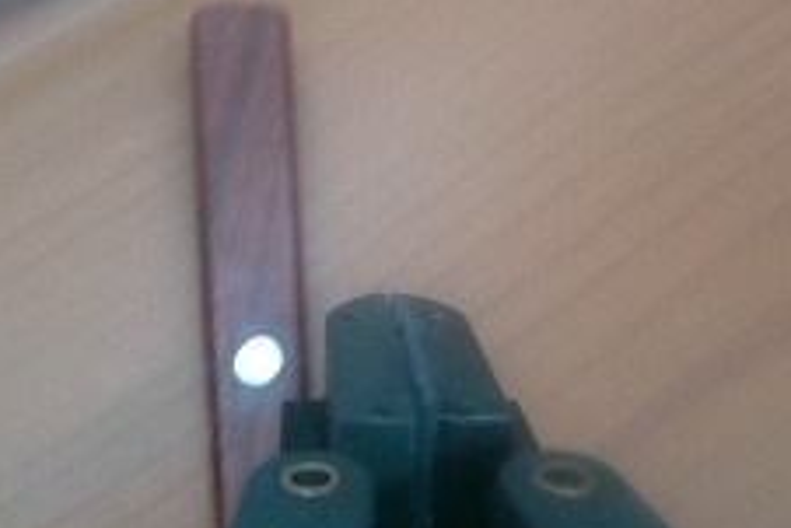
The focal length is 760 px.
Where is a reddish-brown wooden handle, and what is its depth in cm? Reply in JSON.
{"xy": [243, 40], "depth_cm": 12.9}
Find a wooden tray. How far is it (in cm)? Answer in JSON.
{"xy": [680, 145], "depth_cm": 14.2}
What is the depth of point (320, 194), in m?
0.13
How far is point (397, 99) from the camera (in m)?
0.14
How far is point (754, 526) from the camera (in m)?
0.12
